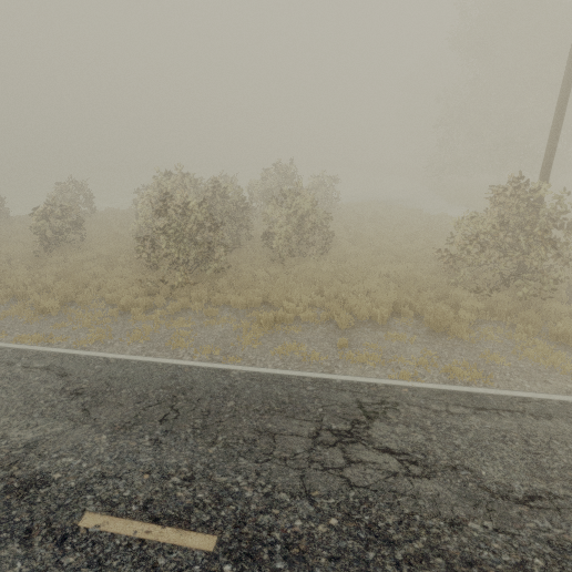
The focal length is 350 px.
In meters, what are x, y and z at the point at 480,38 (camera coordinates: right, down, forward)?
(14.19, -18.07, 26.39)

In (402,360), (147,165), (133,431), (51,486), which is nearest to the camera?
(51,486)

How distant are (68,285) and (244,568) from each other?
10.4m

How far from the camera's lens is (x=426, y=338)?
895 cm

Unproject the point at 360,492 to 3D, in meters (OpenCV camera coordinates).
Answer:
(1.00, 2.76, 4.71)

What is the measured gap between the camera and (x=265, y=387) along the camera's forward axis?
6.91m

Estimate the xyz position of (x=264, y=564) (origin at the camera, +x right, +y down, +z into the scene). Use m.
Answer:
(-0.24, 3.10, 3.89)

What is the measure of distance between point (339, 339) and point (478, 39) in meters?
32.5

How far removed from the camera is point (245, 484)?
15.8ft

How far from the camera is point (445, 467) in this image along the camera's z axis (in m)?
5.09

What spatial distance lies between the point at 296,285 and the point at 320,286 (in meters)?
0.82

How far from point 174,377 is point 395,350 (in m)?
5.04

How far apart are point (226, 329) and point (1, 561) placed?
6109 millimetres

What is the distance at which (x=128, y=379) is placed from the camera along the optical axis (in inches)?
282

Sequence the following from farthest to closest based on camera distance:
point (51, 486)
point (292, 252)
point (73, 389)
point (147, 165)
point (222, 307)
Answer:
point (147, 165)
point (292, 252)
point (222, 307)
point (73, 389)
point (51, 486)

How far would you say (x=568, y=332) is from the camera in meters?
8.59

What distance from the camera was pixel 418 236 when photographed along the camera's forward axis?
17.3 meters

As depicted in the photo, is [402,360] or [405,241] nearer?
[402,360]

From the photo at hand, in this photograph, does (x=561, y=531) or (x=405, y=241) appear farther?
(x=405, y=241)

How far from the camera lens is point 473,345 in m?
8.62

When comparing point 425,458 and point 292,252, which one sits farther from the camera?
point 292,252

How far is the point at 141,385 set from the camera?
6975 millimetres
